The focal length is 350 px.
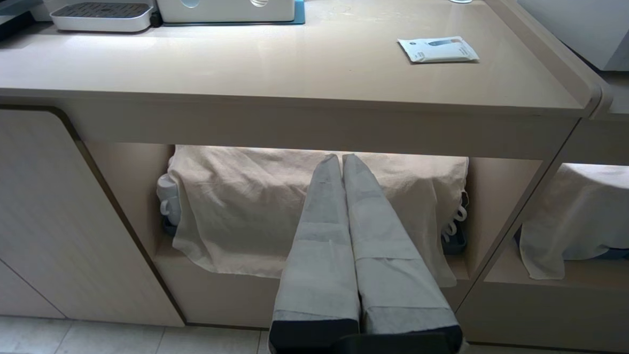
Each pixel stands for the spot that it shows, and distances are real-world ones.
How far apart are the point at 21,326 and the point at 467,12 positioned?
164.8 centimetres

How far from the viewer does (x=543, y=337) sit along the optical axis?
105.9cm

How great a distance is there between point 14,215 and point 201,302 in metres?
0.510

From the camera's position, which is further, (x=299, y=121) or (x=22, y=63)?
(x=22, y=63)

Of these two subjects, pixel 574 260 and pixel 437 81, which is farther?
pixel 574 260

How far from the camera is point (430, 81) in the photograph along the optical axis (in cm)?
56.1

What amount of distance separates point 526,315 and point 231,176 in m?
0.893

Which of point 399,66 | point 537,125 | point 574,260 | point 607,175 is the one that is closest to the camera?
point 537,125

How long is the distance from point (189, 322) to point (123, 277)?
31.6 centimetres

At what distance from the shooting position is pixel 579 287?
85.1 cm

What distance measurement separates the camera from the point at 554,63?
0.579 metres

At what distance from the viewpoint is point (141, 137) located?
59.2 centimetres

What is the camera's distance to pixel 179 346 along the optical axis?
1117 mm

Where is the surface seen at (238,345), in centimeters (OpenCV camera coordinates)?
(-25.1, 55.0, 112.1)

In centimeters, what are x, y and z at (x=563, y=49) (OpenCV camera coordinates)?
(41.7, -21.4, 59.2)

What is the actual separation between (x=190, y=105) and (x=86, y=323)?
1.054 metres

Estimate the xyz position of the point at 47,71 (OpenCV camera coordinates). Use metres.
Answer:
(-0.450, -0.177, 0.584)

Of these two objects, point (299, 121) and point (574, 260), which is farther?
point (574, 260)

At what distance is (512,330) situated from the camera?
3.406 feet

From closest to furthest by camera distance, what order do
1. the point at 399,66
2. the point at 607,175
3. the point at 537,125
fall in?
the point at 537,125
the point at 399,66
the point at 607,175

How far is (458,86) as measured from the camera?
1.805ft

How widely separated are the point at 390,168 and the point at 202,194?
460 mm

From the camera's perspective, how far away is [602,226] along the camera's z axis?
0.816 m
